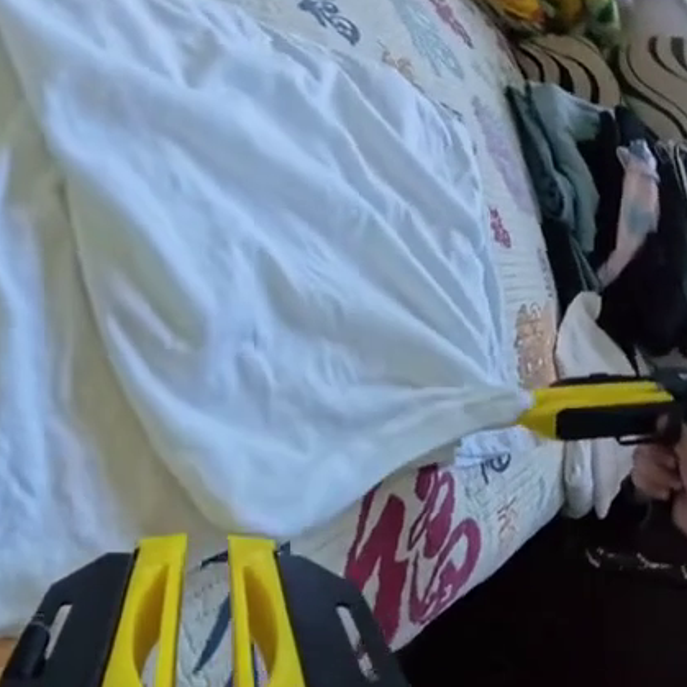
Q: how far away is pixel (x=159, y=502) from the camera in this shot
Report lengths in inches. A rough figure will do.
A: Roughly 6 in from the viewpoint.
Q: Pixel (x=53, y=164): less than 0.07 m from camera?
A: no
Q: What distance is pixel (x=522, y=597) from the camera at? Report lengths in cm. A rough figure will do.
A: Around 65 cm.
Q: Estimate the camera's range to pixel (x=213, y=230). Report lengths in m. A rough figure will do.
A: Roughly 0.19 m from the viewpoint.
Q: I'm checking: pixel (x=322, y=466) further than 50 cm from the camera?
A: no
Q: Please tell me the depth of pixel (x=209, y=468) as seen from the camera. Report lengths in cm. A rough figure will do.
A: I'd estimate 16 cm.
